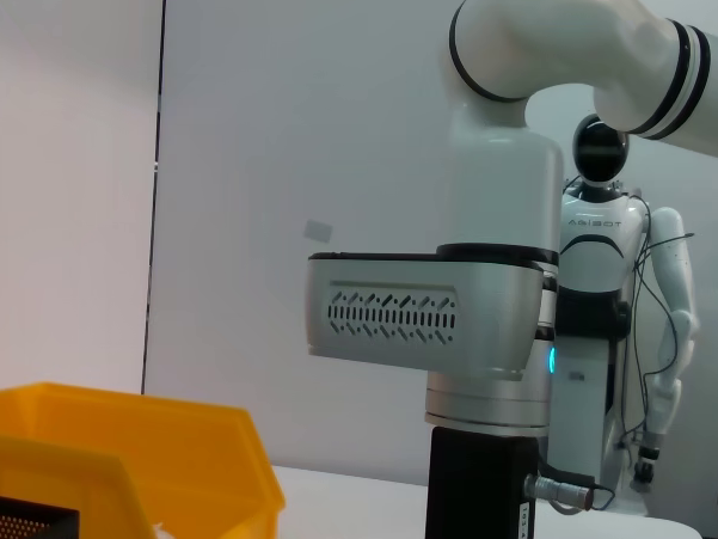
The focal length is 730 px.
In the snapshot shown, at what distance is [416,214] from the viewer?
0.781 metres

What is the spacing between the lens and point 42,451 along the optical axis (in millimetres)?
408

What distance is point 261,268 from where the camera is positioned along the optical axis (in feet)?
2.684

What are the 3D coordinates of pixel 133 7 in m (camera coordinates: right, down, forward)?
(-0.242, -0.281, 0.790)

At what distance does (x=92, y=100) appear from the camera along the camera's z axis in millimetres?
735

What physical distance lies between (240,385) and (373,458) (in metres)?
0.170

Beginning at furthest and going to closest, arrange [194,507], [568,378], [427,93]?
1. [568,378]
2. [427,93]
3. [194,507]

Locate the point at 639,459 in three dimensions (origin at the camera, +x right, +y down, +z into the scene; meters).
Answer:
(0.851, 0.577, 2.225)

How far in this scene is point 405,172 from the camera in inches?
30.82

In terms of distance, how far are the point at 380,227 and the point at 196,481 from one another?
0.361 meters

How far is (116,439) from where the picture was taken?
54.3 centimetres

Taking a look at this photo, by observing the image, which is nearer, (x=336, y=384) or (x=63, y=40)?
(x=63, y=40)

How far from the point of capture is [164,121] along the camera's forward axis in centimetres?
84.4

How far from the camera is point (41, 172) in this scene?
672 mm

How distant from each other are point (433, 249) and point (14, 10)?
0.450 m

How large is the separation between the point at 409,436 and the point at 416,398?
0.042 meters

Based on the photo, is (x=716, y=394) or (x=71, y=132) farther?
(x=716, y=394)
